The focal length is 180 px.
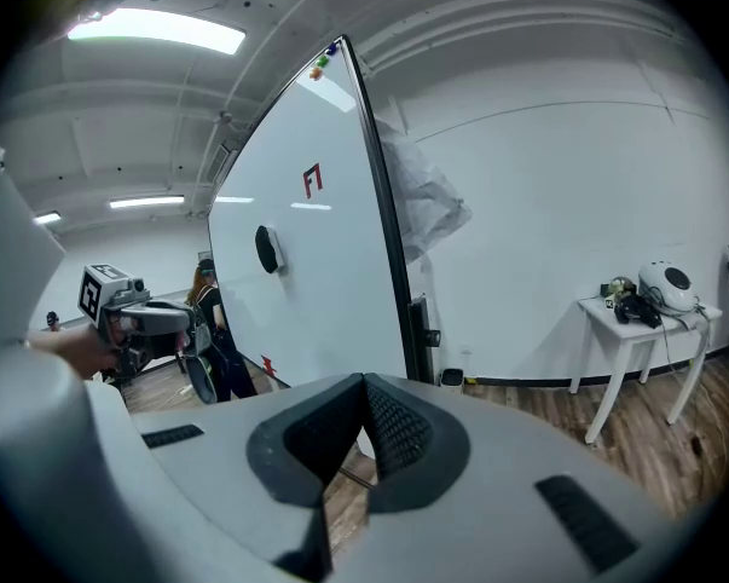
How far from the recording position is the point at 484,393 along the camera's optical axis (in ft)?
4.32

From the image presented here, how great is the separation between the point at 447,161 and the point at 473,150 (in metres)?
0.21

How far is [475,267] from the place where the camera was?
4.179 ft

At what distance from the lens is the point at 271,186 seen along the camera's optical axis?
0.40 metres

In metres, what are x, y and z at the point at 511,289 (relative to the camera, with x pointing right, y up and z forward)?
(1.098, 0.009, 1.150)

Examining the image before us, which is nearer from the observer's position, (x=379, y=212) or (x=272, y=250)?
(x=379, y=212)

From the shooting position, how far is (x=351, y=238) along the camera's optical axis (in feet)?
0.97

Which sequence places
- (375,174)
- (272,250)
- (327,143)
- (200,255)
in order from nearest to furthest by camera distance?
(375,174) < (327,143) < (272,250) < (200,255)

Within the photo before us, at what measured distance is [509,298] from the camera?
117.2 centimetres

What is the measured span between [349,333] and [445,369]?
1603 mm

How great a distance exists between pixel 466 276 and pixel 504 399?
1.09m

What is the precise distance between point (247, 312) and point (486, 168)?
5.736 feet

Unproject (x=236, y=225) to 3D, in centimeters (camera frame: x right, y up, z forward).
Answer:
(-49.3, 25.3, 59.2)

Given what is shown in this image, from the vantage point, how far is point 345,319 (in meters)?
0.35

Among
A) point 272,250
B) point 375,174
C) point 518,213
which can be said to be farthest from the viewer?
point 518,213

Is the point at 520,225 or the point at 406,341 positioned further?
the point at 520,225

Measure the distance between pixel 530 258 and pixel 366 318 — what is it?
55.23 inches

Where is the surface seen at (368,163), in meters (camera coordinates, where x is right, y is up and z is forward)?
(0.006, 0.195, 0.245)

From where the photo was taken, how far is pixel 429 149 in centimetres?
122.9

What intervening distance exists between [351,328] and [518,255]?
4.539 feet

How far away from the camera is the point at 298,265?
1.303ft

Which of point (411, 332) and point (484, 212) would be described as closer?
point (411, 332)

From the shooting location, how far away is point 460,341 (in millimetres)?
1472
